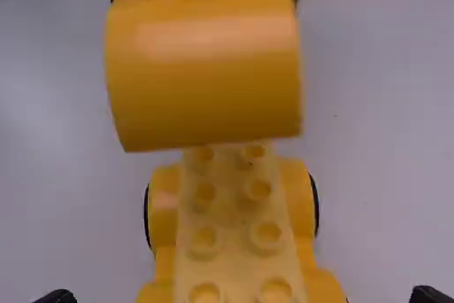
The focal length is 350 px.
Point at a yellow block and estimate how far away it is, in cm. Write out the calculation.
Pixel: (203, 60)
Endpoints: (105, 58), (299, 52)
Size in pixels = √((299 − 105)² + (58 − 52)²) = 194 px
Physical size ≈ 3.1 cm
Depth = focal length × physical size ÷ size in pixels = 350 × 3.1 ÷ 194 = 5.6 cm
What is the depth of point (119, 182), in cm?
16.4
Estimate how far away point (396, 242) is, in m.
0.139
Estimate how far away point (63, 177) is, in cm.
16.6
